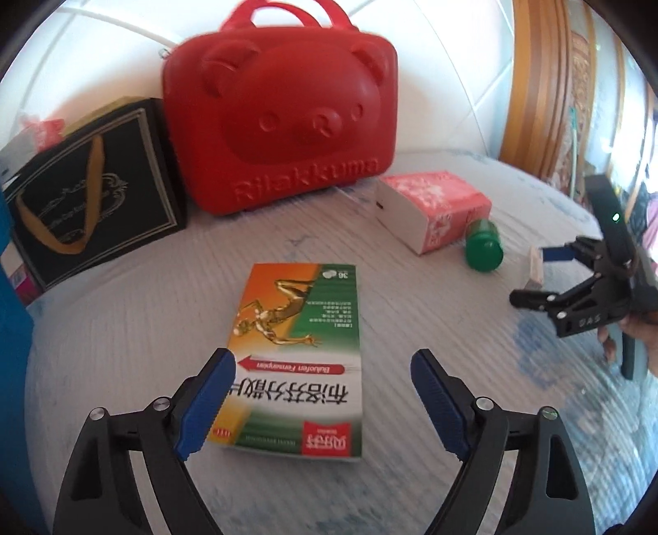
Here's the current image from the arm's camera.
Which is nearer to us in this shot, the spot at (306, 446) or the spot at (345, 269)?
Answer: the spot at (306, 446)
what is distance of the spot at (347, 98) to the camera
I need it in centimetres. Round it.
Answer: 23 cm
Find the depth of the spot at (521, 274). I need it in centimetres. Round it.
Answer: 22 cm
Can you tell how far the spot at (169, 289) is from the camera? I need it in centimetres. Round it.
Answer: 21 cm
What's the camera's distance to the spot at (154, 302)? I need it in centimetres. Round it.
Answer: 20 cm
